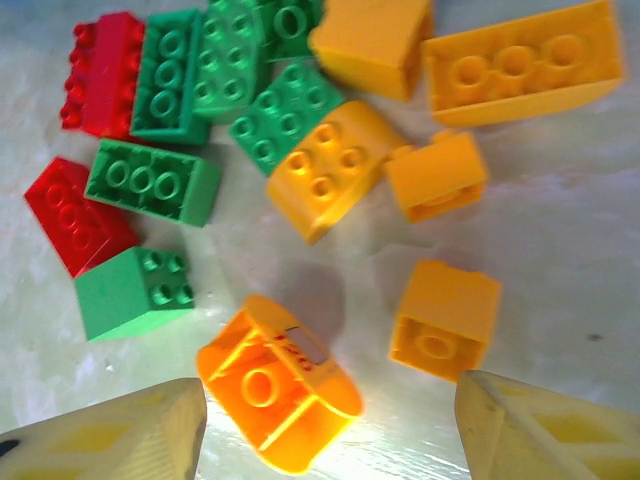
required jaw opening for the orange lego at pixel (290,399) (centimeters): 6.2
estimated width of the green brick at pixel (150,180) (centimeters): 3.1
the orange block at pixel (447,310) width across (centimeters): 3.1
